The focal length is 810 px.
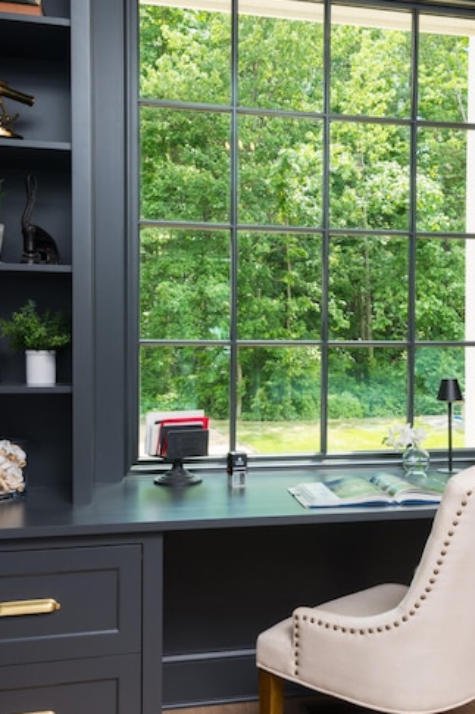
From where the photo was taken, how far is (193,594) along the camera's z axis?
2.78 meters

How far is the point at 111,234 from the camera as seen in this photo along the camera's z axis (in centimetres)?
273

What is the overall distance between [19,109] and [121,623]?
160 cm

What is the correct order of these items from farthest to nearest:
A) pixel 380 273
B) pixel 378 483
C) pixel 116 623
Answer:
pixel 380 273 > pixel 378 483 > pixel 116 623

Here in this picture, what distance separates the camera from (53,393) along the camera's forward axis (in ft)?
8.12

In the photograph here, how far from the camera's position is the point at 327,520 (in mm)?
2247

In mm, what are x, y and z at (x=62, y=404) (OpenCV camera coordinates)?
(-553, 152, 2655)

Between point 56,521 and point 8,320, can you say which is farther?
point 8,320

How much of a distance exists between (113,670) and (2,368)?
3.32 ft

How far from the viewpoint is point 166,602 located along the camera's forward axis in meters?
2.76

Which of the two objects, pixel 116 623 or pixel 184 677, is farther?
pixel 184 677

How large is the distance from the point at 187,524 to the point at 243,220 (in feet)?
3.97

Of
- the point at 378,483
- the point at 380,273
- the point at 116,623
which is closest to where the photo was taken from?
the point at 116,623

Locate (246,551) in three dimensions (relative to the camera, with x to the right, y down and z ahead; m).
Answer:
(0.03, 0.67, 2.81)

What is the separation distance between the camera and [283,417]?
9.71 ft

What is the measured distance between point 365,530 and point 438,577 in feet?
3.52

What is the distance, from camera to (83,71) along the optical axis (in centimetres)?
235

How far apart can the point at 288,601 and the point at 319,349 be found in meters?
0.90

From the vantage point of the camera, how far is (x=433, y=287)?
120 inches

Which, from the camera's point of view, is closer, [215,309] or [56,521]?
[56,521]

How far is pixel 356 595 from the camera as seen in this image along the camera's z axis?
2.34 m

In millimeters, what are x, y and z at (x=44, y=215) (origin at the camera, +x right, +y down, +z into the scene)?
(-607, -448, 2662)

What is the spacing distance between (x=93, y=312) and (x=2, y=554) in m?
0.81
